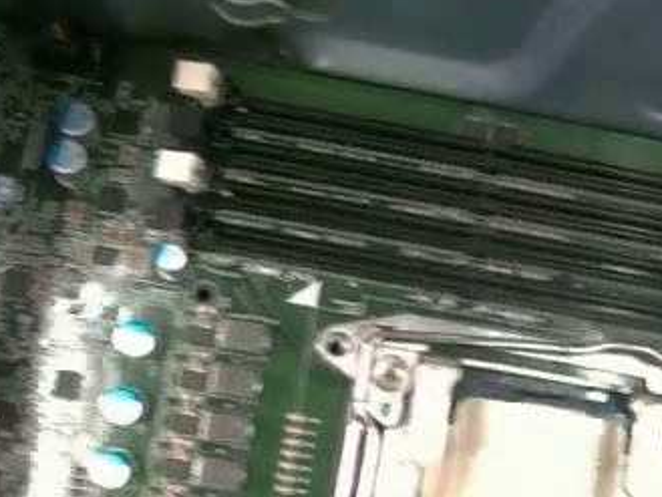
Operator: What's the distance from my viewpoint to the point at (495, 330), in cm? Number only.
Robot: 18.8
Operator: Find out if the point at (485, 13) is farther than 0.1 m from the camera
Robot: Yes
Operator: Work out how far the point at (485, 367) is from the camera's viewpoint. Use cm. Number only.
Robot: 18.4
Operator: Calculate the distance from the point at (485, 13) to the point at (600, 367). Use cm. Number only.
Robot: 8.4
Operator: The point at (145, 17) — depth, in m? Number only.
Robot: 0.189
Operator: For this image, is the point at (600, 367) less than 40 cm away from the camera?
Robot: Yes
